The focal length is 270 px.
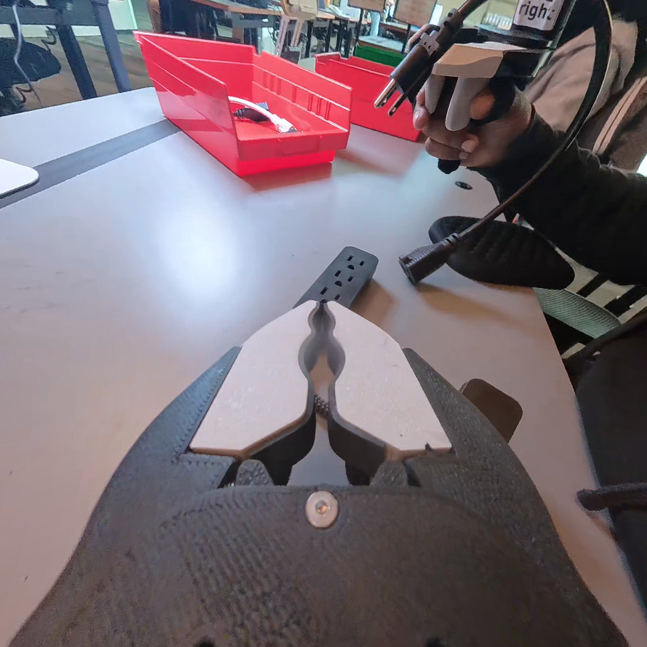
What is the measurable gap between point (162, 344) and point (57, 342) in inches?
2.62

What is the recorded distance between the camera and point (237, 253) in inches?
11.10

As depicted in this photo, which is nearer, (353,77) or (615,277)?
(615,277)

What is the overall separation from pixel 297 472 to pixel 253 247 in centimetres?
22.3

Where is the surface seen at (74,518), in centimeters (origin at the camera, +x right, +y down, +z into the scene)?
(-12.1, 9.5, 13.2)

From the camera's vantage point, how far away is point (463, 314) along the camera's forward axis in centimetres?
28.1

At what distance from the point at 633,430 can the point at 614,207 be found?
0.270 m

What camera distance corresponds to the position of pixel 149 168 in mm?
364

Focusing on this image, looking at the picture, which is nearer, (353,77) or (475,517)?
(475,517)

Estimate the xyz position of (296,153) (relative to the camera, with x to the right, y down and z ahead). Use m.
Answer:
(-0.041, -0.255, 0.407)

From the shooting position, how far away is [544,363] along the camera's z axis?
0.838 feet

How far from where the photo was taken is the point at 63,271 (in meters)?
0.227

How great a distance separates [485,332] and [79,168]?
506 mm

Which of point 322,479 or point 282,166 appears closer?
point 322,479

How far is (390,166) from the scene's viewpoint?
1.722 feet

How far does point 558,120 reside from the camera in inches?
25.68

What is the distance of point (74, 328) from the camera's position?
0.197 meters

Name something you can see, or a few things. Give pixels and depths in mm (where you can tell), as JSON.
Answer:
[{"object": "grey tabletop", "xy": [147, 266], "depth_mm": 248}, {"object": "red bin", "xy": [280, 140], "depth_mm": 374}, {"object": "thin braided cord", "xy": [322, 406]}, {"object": "black power strip", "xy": [344, 276], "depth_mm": 248}]
